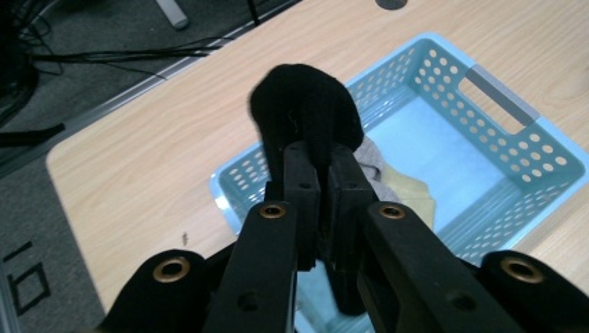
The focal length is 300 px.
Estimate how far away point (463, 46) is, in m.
0.423
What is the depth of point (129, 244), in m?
0.355
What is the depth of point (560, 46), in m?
0.414
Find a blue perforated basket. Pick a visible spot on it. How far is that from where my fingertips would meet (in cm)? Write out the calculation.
Where the fingertips would meet: at (321, 172), depth ≈ 11.2 cm
Blue perforated basket: at (502, 176), depth ≈ 35.0 cm
Ahead = object depth - fingertip depth = 35.0 - 11.2 = 23.8 cm
Right of the fingertips ≈ 23.2 cm
Down from the fingertips ≈ 1.0 cm
Total distance = √(ahead² + right² + down²) = √(23.8² + 23.2² + 1.0²) = 33.3 cm
